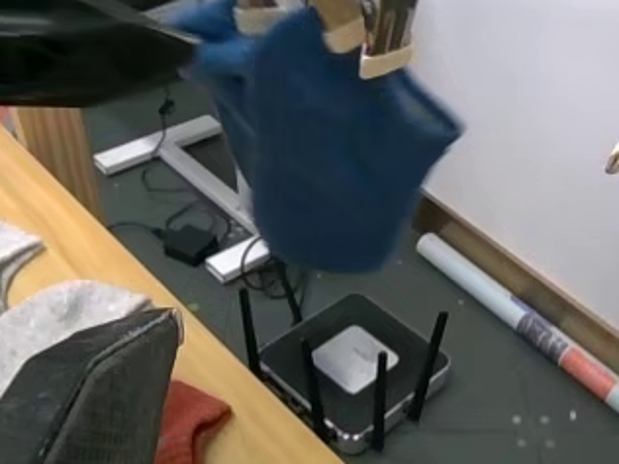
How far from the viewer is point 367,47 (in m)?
0.258

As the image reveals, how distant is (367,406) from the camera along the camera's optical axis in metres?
1.156

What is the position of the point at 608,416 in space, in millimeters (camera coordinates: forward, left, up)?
(1207, -492, -304)

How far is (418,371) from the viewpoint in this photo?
47.06 inches

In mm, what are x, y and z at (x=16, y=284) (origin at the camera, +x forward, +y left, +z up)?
(471, 174, -32)

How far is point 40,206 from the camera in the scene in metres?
0.529

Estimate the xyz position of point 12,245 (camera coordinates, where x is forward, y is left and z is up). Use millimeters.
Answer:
(483, 180, -9)

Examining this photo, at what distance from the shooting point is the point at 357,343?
1.231 m

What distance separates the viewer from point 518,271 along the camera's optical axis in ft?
4.529

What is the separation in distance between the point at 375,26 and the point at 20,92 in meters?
0.119

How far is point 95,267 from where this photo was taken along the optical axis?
0.479m

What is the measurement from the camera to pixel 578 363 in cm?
124.8

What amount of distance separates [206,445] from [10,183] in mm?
274

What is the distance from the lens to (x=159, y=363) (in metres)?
0.099
